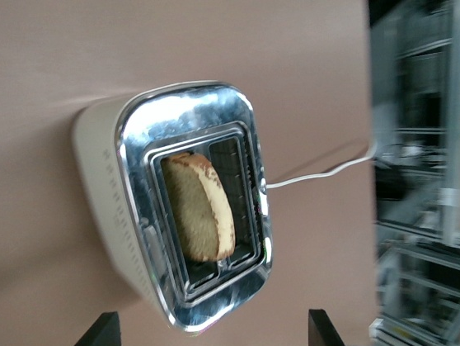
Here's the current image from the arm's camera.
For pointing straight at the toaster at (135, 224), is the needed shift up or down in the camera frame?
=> Up.
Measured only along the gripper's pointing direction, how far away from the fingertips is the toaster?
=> Roughly 0.116 m.
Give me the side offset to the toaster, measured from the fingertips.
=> 0.075 m left, approximately.
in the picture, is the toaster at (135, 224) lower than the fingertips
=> No.
